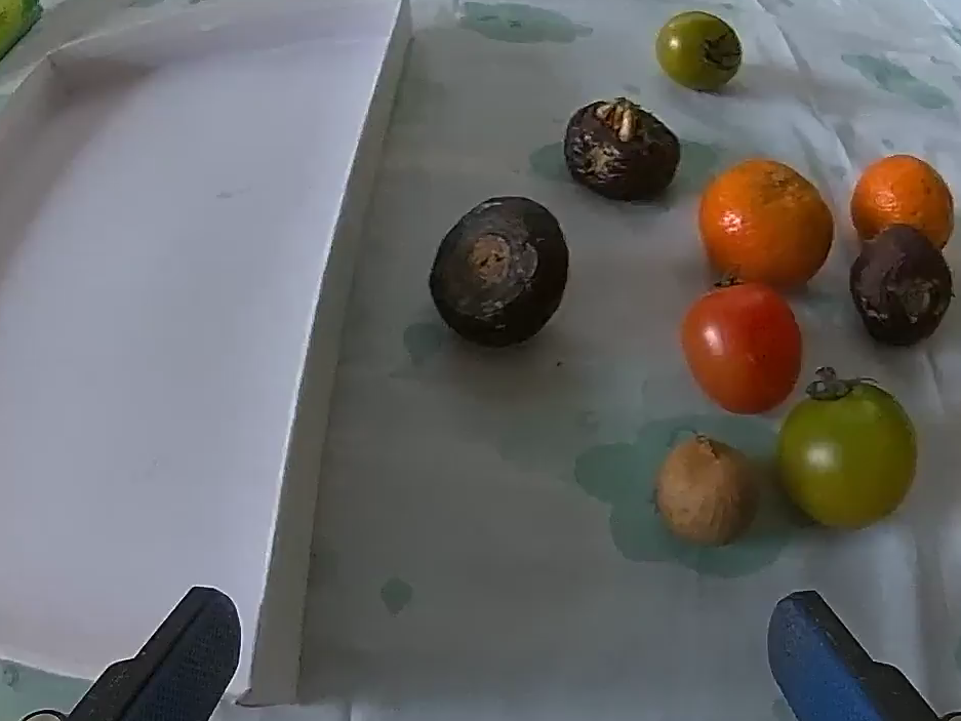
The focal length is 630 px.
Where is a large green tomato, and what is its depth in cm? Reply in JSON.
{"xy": [849, 439], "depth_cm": 12.8}
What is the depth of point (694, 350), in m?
0.155
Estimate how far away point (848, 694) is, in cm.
7.2
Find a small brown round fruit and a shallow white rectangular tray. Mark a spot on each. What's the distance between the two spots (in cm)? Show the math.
Small brown round fruit: pixel (707, 481), depth ≈ 13.4 cm
Shallow white rectangular tray: pixel (80, 406), depth ≈ 16.5 cm
Gap in the image plane ≈ 17.7 cm
Depth gap = 16.5 − 13.4 = 3.1 cm
Straight-line distance = √(gap in the image plane² + depth gap²) = √(17.7² + 3.1²) = 18.0 cm
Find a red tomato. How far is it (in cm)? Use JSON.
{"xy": [742, 337], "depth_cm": 14.7}
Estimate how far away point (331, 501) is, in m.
0.154
